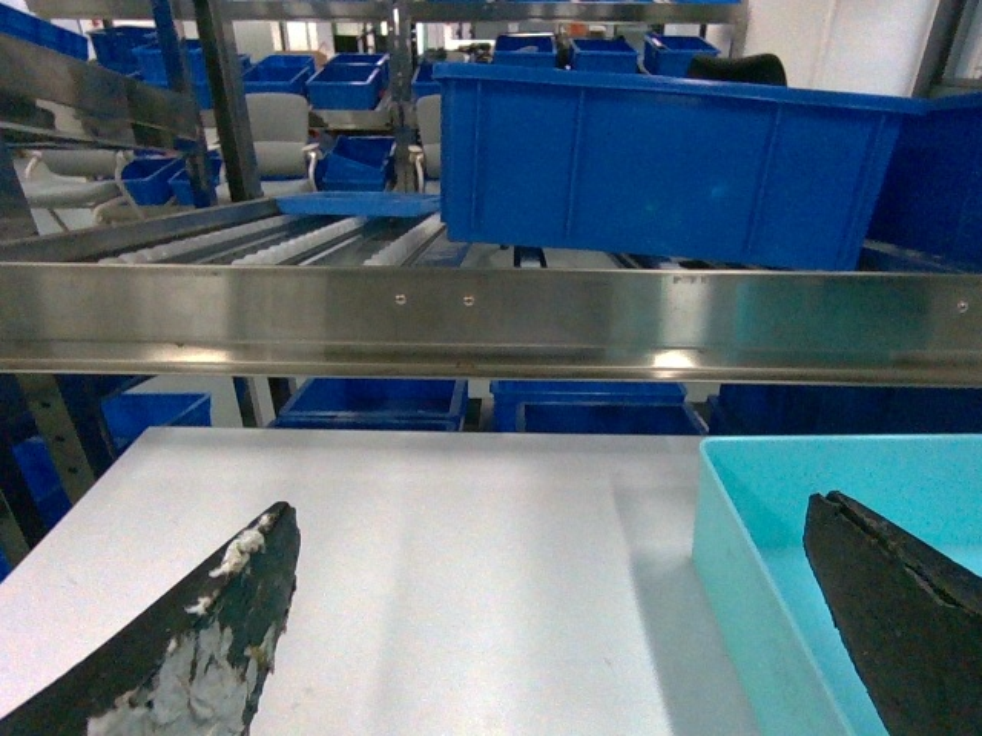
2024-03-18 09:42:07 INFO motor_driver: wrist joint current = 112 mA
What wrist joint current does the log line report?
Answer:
The wrist joint current is 112 mA.
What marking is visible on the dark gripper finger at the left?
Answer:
Ragged whitish patches
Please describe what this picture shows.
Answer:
Two dark gripper fingers reach over a white surface with a turquoise container on the right, in front of a metal rack holding blue plastic bins.
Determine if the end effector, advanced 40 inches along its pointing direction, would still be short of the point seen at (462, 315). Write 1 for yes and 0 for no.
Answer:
0
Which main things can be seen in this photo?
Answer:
Gripper fingers, plastic bins, metal rack, chairs, white surface
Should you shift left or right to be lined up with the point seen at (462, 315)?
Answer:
left
